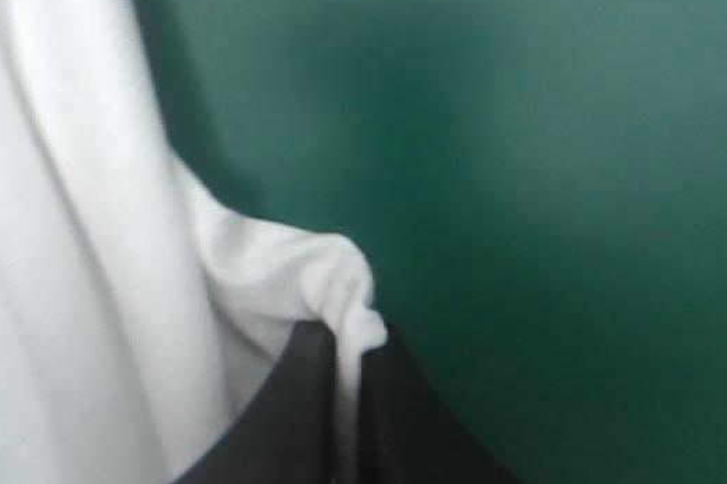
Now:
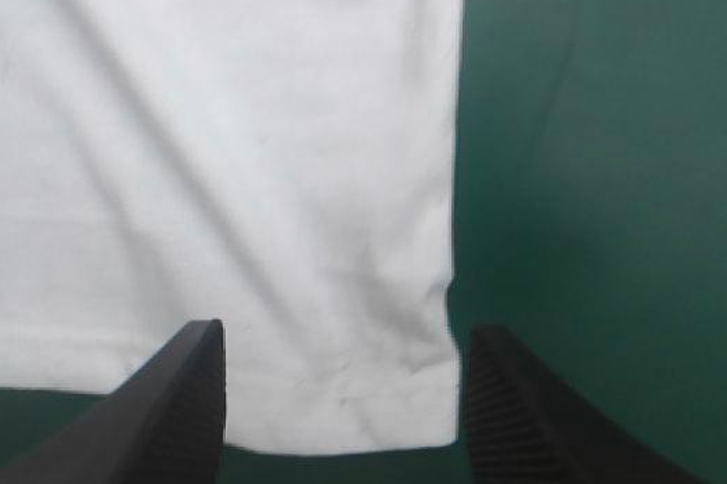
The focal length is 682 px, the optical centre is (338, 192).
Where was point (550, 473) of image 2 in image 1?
on the gripper
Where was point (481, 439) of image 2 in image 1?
on the gripper
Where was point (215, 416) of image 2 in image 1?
on the gripper
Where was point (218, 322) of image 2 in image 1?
on the gripper
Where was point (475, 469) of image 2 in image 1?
on the gripper
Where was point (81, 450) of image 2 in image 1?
on the gripper
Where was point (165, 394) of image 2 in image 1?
on the gripper
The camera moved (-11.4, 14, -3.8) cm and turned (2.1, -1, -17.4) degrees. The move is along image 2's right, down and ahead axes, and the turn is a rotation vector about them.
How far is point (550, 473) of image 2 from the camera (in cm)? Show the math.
Match in image 1: it moves with the camera, so can't triangulate
Estimated depth: about 8.0 cm
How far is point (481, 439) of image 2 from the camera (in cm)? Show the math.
Match in image 1: it moves with the camera, so can't triangulate
Estimated depth: about 11.0 cm
